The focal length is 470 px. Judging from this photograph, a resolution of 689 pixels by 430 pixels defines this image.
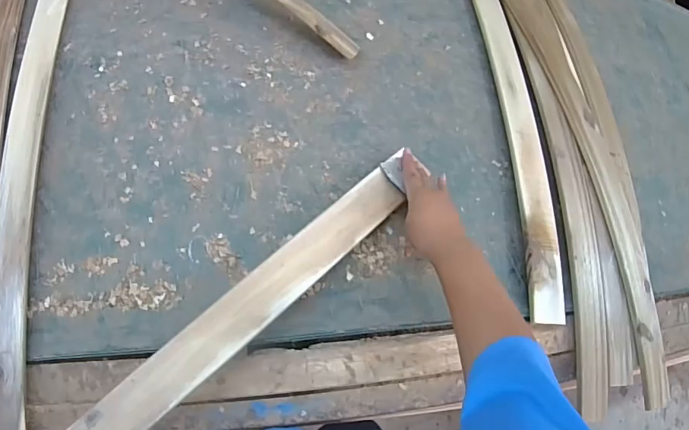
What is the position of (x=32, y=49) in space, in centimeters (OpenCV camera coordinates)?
(-49.2, -30.9, 62.3)

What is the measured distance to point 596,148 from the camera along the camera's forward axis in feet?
2.357

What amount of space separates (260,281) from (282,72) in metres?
0.351

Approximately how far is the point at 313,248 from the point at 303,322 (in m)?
0.094

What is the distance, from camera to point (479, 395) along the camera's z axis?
384mm

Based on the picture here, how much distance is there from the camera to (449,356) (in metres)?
0.593

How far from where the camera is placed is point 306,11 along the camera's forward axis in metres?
0.674

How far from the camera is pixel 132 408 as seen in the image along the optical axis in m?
0.411

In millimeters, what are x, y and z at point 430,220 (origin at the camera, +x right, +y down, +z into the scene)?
(104, 5, 560)

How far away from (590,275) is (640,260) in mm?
123

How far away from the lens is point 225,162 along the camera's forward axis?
0.634 meters

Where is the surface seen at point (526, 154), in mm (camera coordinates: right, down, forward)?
(292, -104, 702)

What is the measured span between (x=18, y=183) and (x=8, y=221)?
0.195 feet

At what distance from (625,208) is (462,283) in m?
0.421

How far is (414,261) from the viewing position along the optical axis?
63.7cm

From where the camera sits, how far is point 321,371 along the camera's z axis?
553 millimetres

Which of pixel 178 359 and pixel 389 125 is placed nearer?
pixel 178 359

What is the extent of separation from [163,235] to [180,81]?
0.822ft

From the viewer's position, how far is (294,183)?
0.642 m
